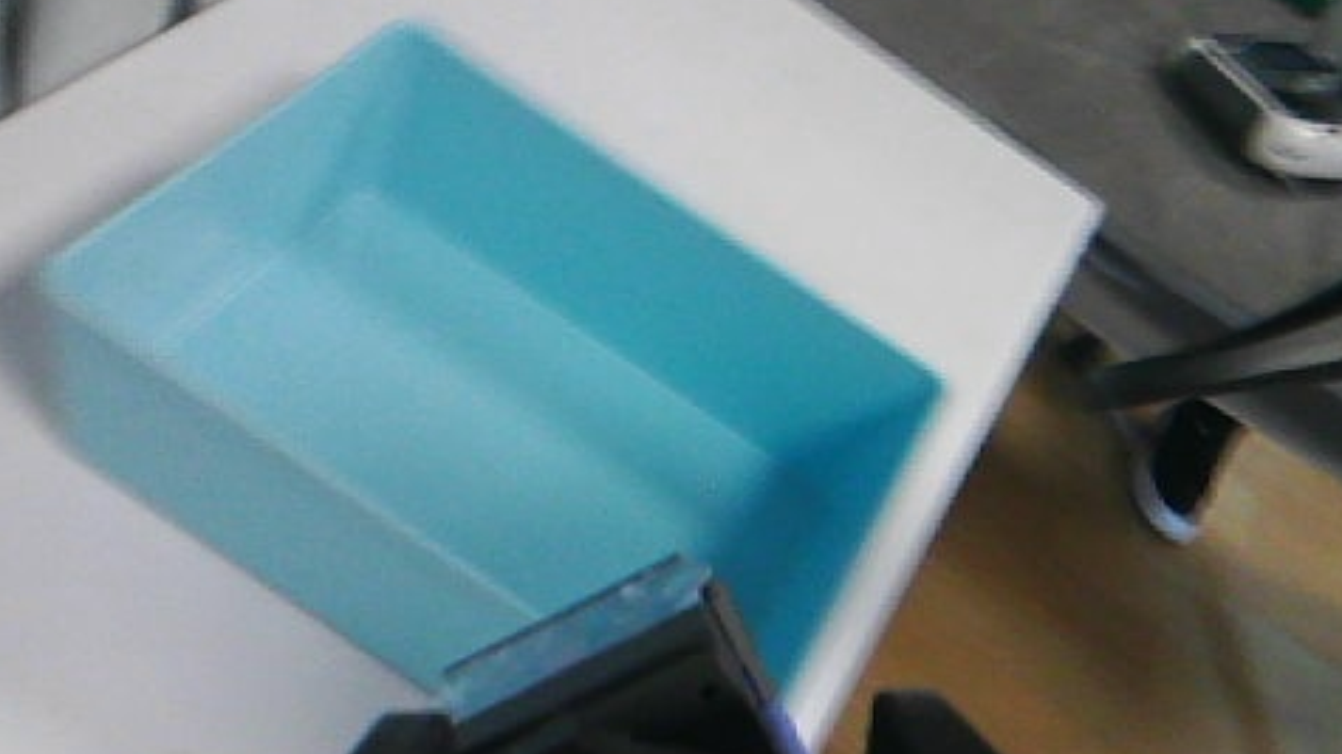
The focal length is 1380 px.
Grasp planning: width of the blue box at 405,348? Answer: 307 mm
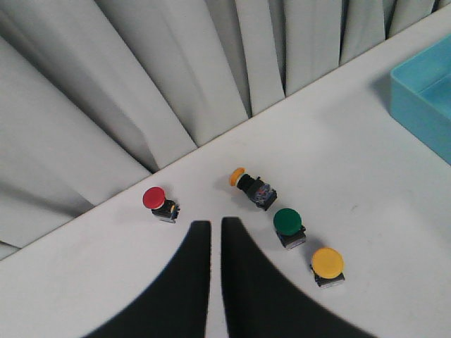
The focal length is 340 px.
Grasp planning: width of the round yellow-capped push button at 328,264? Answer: 38 mm
